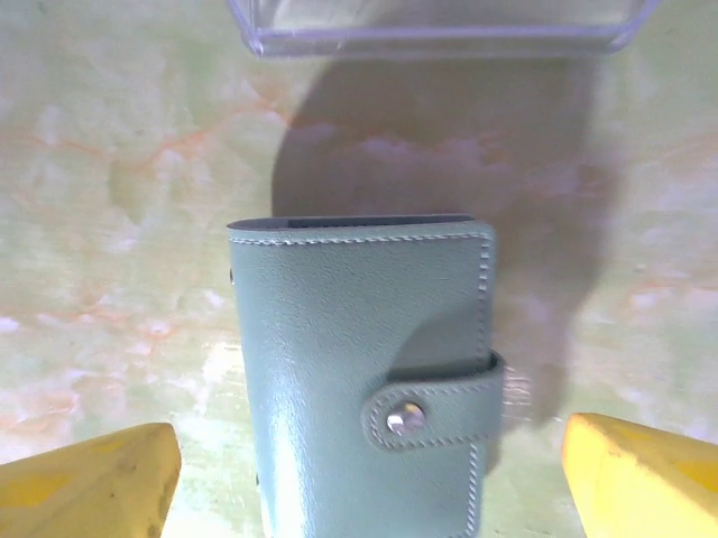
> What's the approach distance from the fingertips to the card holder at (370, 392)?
Roughly 0.024 metres.
